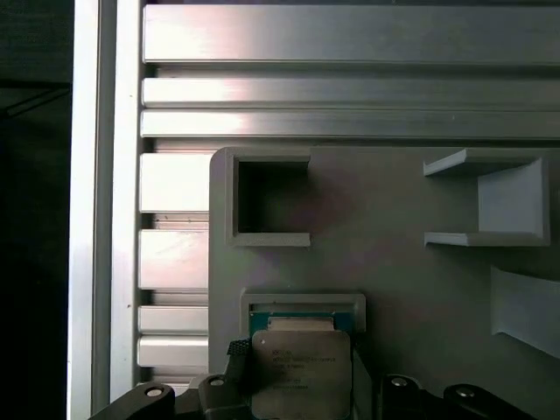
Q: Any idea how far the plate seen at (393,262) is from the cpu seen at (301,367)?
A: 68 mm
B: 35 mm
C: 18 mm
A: A
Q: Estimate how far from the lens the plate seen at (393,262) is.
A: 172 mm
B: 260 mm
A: A
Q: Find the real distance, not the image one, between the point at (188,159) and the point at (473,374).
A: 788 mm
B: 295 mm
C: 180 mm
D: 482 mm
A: C
